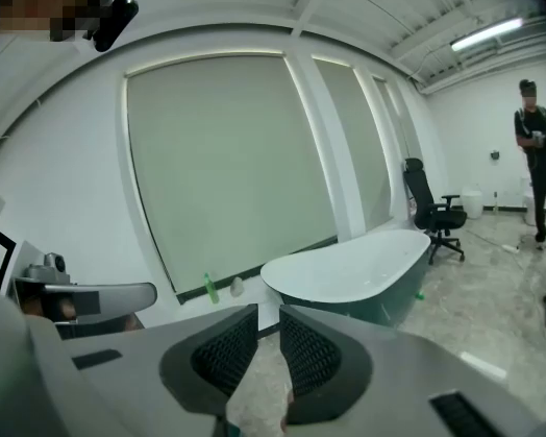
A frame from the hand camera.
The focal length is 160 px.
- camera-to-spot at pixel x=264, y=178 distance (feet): 4.2
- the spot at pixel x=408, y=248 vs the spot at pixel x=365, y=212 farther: spot at pixel x=365, y=212
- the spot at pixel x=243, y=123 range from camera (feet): 4.0
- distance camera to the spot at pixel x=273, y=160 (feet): 4.3
